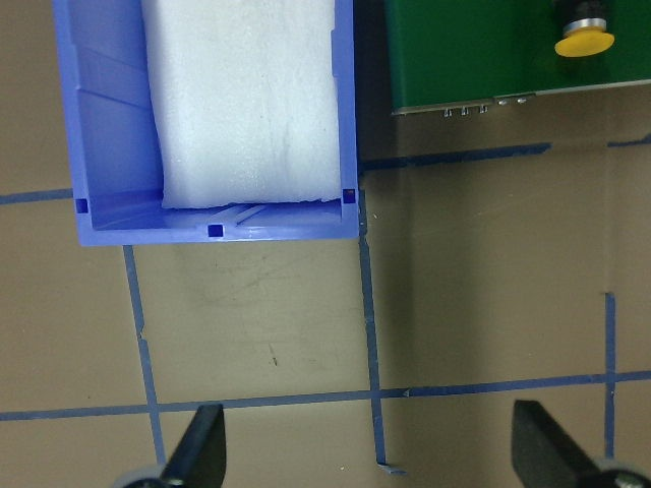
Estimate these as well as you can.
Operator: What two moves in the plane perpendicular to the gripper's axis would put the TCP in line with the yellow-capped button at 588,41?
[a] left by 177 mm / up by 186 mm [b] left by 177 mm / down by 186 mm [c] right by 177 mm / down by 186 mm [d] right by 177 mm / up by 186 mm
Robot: d
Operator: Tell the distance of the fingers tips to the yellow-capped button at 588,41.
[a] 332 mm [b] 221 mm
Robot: a
